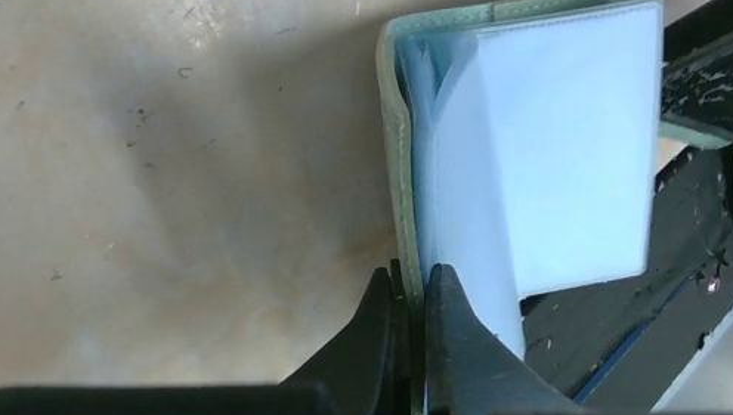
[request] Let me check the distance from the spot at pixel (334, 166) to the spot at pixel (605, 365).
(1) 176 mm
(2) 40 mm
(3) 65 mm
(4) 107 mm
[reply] 1
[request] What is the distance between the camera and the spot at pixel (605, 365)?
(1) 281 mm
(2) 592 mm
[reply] 1
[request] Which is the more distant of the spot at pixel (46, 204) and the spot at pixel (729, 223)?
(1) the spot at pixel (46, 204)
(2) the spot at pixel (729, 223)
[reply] 2
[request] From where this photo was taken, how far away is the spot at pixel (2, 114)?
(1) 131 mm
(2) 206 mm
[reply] 1
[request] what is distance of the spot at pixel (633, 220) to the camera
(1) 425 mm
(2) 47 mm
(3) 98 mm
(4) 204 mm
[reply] 4
